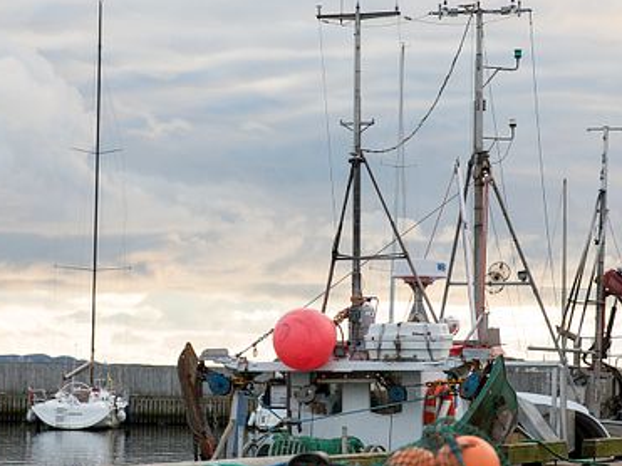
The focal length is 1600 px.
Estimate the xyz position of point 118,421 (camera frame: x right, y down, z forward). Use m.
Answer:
(-8.64, 8.45, 71.97)

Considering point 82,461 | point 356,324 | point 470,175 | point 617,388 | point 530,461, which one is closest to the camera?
point 530,461

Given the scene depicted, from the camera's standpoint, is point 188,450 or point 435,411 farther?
point 188,450

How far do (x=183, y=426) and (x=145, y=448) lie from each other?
1622 cm

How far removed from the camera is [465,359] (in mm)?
24247

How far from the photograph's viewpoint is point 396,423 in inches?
928

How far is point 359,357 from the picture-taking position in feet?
78.4

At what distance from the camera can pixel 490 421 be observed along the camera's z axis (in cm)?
2197

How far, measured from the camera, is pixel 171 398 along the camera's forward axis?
78.2 meters

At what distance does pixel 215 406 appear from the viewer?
73460mm

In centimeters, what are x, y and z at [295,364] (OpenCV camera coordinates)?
(-22, 189, 2305)

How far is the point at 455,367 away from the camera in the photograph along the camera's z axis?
2367 cm

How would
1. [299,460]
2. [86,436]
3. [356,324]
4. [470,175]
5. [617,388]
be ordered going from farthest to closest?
[86,436] > [617,388] > [470,175] > [356,324] > [299,460]

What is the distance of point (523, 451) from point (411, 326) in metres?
2.81

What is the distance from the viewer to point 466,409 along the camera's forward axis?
23508 mm

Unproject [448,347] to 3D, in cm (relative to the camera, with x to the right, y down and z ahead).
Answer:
(207, 173, 2405)

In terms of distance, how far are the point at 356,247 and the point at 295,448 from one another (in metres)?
16.3

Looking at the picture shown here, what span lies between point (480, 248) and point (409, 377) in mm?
8321

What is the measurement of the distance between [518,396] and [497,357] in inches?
116

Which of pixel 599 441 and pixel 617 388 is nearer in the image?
pixel 599 441

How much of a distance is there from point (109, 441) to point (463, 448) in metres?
58.1

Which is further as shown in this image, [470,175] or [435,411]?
[470,175]

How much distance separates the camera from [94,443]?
62.0 metres
